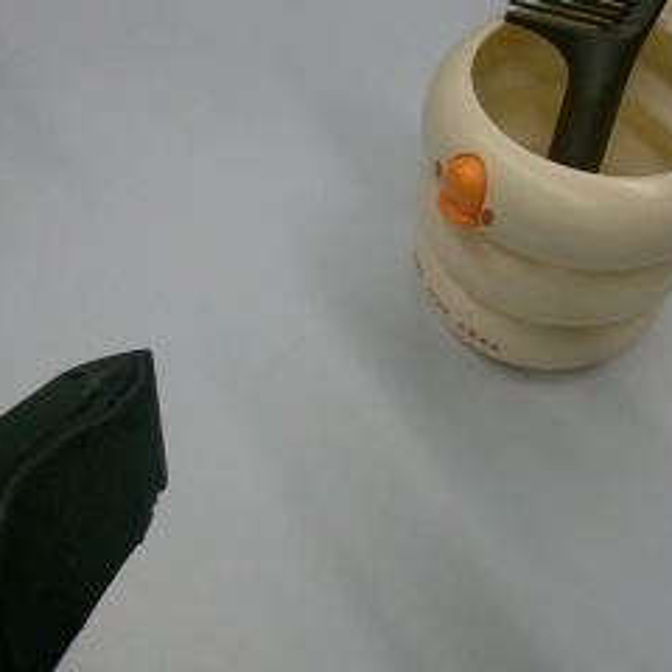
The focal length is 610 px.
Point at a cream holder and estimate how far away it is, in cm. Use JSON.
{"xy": [555, 247], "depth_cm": 17.1}
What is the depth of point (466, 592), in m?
0.201
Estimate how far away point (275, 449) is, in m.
0.224
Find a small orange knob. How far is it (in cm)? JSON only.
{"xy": [466, 175], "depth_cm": 16.9}
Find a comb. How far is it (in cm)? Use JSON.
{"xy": [597, 29], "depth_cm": 19.4}
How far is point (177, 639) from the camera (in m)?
0.191
